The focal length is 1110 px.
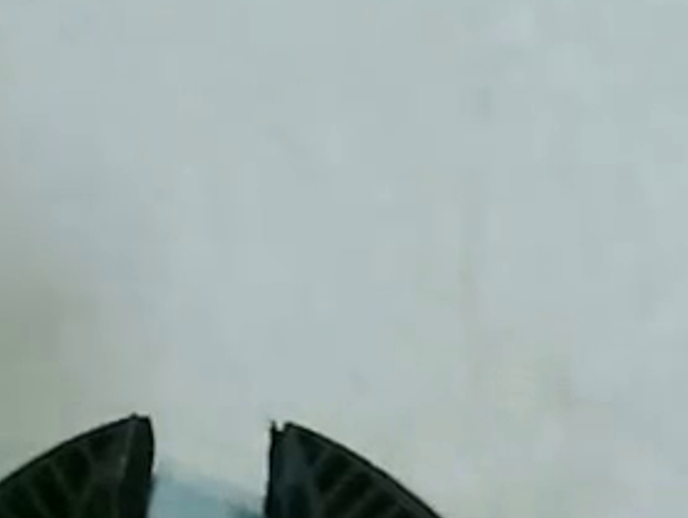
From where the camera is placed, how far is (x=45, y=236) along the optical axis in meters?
0.214

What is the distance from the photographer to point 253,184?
210mm

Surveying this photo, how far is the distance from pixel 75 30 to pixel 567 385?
0.376 feet

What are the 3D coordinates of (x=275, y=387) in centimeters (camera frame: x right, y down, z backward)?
(-1.3, 2.4, -20.7)

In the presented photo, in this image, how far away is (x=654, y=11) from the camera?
20.4cm

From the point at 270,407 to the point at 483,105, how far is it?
0.222 feet

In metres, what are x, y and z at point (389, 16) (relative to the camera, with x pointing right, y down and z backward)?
(0.008, -0.045, -0.209)

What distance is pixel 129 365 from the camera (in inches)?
8.27

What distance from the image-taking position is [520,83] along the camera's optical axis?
8.10 inches

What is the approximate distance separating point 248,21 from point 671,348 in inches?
3.82

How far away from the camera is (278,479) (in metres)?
0.130

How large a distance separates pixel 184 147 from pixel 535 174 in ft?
0.214

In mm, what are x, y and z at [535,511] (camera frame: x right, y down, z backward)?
(34, 45, -200)

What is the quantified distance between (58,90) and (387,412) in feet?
0.292

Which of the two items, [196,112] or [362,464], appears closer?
[362,464]

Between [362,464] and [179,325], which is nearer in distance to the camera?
[362,464]

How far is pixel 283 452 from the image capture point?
0.133 m

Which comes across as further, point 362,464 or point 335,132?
point 335,132

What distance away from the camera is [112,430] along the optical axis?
13.3 centimetres

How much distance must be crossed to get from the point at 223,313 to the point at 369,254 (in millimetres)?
30

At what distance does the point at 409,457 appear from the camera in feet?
0.667
